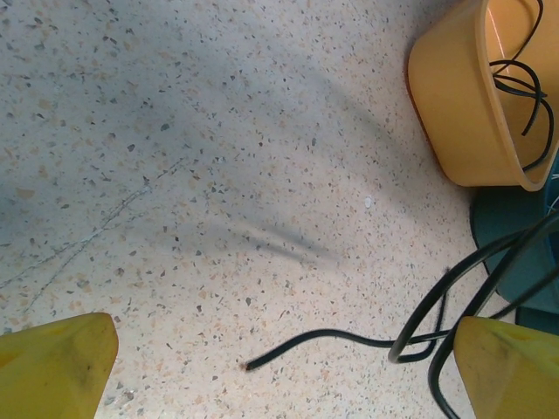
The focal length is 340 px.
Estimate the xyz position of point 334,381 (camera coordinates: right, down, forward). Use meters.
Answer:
(0.035, 0.109, 0.214)

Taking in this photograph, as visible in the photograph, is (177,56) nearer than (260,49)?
Yes

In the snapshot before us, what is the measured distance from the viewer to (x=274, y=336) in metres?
0.19

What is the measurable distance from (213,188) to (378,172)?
13.7 cm

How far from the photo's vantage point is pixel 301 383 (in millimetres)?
198

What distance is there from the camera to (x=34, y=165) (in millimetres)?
126

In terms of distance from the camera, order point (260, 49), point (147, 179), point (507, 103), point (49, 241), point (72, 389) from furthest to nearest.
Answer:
point (507, 103) > point (260, 49) > point (147, 179) > point (49, 241) > point (72, 389)

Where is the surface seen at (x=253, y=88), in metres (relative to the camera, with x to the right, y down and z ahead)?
(-0.014, -0.067, 0.190)

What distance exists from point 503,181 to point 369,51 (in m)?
0.15

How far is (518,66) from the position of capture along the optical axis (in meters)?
0.40

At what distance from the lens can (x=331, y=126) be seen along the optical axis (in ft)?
0.74

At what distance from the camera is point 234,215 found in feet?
0.58

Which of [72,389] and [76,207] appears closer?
[72,389]

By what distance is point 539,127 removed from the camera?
351mm

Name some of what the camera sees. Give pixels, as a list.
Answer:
- black cable [323,334]

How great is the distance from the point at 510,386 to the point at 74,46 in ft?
0.59

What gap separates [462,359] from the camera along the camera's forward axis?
90 mm
